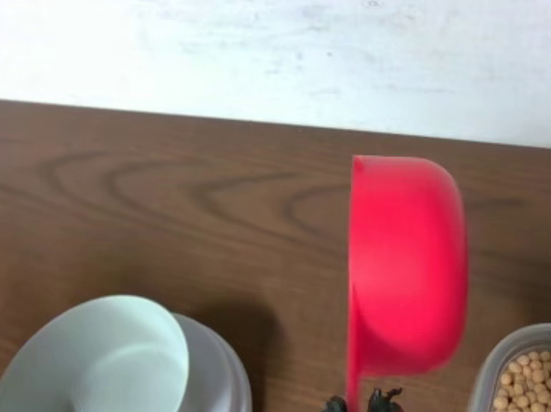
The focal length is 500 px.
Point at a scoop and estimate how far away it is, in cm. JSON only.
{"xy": [407, 232], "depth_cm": 9.7}
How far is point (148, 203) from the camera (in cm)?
48.5
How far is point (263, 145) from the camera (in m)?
0.505
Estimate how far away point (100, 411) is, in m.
0.322
